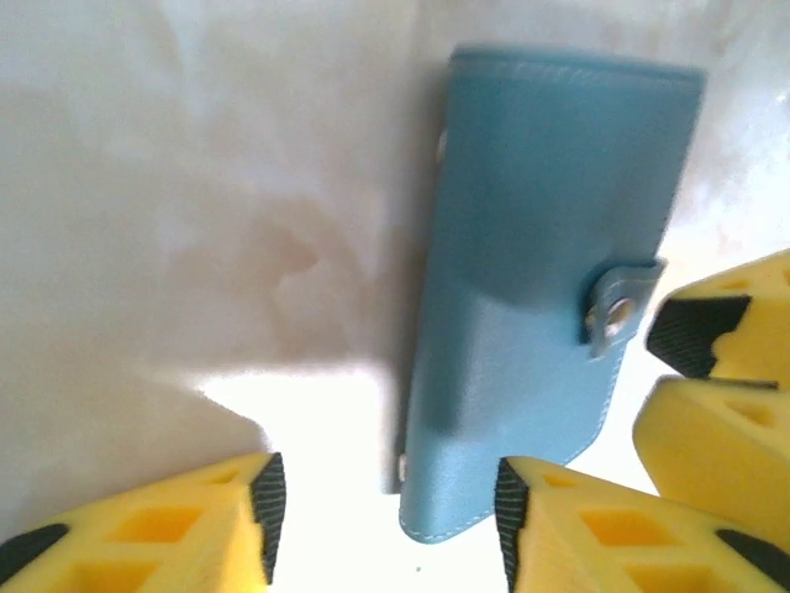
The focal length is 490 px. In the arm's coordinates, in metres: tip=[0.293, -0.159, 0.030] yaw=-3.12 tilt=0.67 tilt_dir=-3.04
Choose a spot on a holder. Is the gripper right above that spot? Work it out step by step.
Holder: pixel (543, 284)
Going straight down, the gripper lands at: (344, 434)
Offset right in the picture ≈ 0.031 m
Offset up in the picture ≈ 0.035 m
Picture right, in the arm's axes = (cos(yaw), sin(yaw)) = (cos(-3.12), sin(-3.12)) = (-1.000, -0.022)
Picture up, in the arm's axes = (-sin(yaw), cos(yaw)) = (0.022, -1.000)
Move = offset right × picture right + offset up × picture up = 0.031 × (-1.000, -0.022) + 0.035 × (0.022, -1.000) = (-0.030, -0.036) m
Goal = tip + move = (0.293, -0.159) + (-0.030, -0.036) = (0.263, -0.195) m
Distance to move = √((-0.030)² + (-0.036)²) = 0.047 m
Lined up (within 0.02 m)? 0.047 ≥ 0.02, so no
